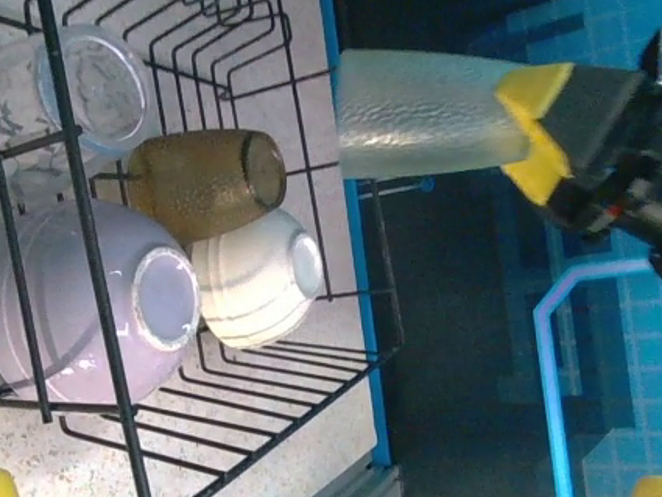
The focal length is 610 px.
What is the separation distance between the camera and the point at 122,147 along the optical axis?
0.881 feet

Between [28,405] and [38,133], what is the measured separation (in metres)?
0.12

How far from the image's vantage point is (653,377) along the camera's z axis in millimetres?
688

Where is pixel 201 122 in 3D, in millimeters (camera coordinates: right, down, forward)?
(-106, -103, 502)

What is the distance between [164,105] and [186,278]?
0.665 ft

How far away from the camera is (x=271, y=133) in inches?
24.37

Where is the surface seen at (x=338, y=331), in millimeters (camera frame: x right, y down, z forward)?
(9, 96, 699)

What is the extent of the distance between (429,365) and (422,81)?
1.669 feet

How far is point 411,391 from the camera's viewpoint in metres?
0.80

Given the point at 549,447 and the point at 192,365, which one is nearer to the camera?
the point at 192,365

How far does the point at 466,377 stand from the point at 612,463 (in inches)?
7.59

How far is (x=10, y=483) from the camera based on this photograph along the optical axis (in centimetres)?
9.0

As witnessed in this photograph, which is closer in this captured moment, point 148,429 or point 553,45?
point 148,429

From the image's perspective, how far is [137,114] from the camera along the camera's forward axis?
0.913 ft

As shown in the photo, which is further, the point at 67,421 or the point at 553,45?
the point at 553,45

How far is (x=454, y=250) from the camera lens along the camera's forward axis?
30.88 inches

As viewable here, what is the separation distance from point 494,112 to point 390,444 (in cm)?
57.0

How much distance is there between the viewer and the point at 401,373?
0.81 m

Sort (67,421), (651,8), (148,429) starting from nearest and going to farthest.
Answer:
(67,421), (148,429), (651,8)

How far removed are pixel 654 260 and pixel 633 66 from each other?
44.1 cm

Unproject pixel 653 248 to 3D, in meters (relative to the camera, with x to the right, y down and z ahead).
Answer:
(0.184, 0.000, 0.350)

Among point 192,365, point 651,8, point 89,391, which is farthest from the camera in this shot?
point 651,8

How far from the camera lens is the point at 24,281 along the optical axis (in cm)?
25.2
